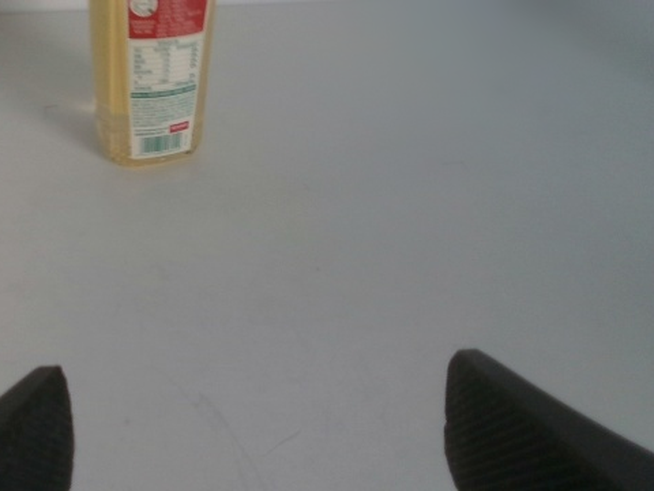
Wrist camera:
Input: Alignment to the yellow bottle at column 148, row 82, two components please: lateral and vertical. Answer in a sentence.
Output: In the plane normal to the approach direction, the tool must move to align with the yellow bottle at column 148, row 82 by 55 mm to the left and 35 mm up.
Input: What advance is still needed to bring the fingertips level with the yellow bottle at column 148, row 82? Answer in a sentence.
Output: The gripper's remaining advance to be level with the yellow bottle at column 148, row 82 is 241 mm.
